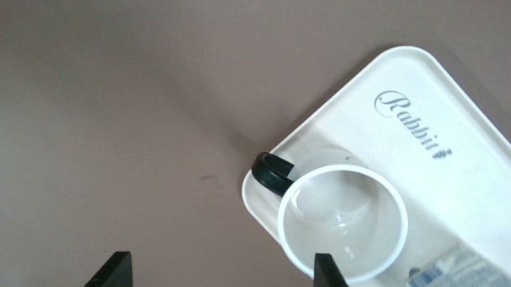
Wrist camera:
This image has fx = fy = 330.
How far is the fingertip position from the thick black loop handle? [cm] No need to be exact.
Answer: 11 cm away.
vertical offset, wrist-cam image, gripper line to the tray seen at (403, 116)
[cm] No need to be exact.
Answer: Go 8 cm up.
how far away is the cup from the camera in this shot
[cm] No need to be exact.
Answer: Maybe 33 cm.
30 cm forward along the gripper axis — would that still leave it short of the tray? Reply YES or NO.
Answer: NO
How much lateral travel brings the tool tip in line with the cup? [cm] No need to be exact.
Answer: From here, 11 cm right.
